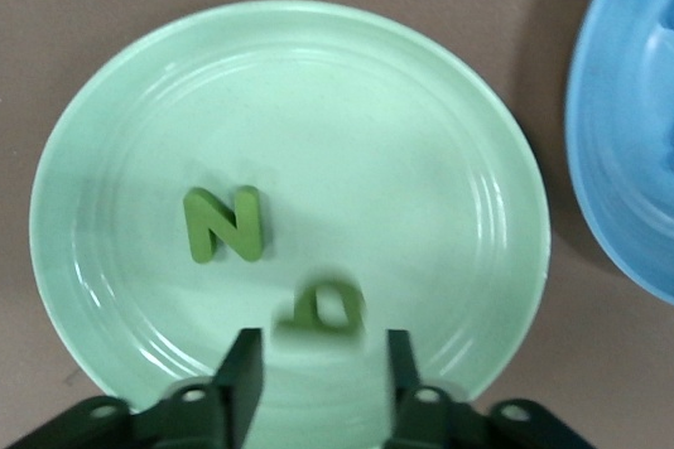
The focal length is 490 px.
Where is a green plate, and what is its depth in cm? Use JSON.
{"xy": [390, 165], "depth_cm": 19.9}
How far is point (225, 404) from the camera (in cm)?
12.1
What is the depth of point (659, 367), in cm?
24.7
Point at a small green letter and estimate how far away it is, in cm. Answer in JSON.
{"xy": [211, 221], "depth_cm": 19.6}
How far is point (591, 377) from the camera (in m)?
0.248
